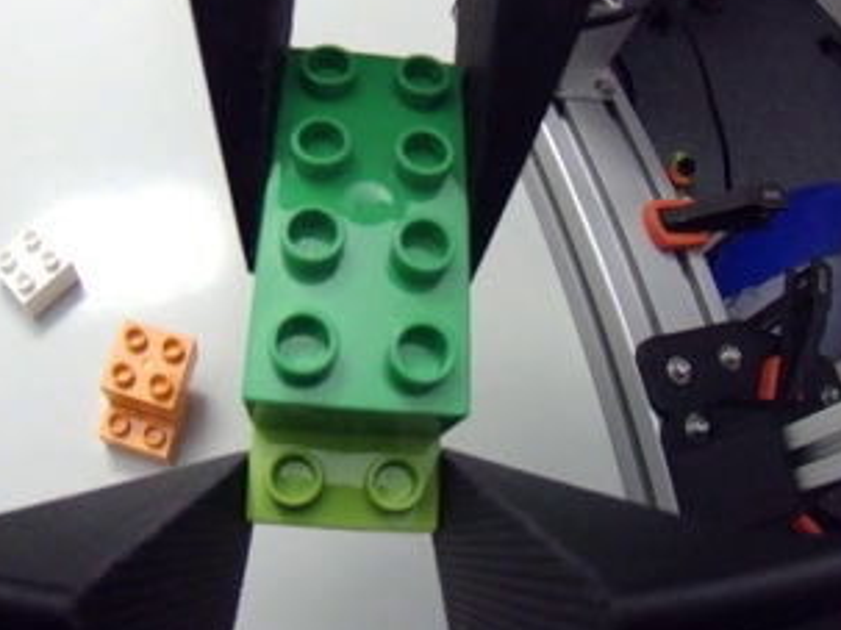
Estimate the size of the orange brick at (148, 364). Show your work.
Actual span ≈ 3.3 cm
Endpoints: (137, 412), (157, 332)
Span in the image = √((157 - 137)² + (412 - 332)²) = 82 px
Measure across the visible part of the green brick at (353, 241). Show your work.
Actual span ≈ 3.1 cm
Endpoints: (261, 234), (468, 250)
Span in the image = √((468 - 261)² + (250 - 234)²) = 208 px
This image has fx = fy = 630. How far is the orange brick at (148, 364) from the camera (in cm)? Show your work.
Depth = focal length × actual span / span in the image = 630 × 3.3 / 82 = 25.4 cm
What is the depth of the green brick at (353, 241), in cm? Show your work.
Depth = focal length × actual span / span in the image = 630 × 3.1 / 208 = 9.4 cm
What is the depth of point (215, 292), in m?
0.301
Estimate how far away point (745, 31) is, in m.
1.762
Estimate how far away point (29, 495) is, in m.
0.245
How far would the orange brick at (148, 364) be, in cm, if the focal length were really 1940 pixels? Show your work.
Depth = focal length × actual span / span in the image = 1940 × 3.3 / 82 = 78.1 cm
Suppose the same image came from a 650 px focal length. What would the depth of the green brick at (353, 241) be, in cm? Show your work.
Depth = focal length × actual span / span in the image = 650 × 3.1 / 208 = 9.7 cm
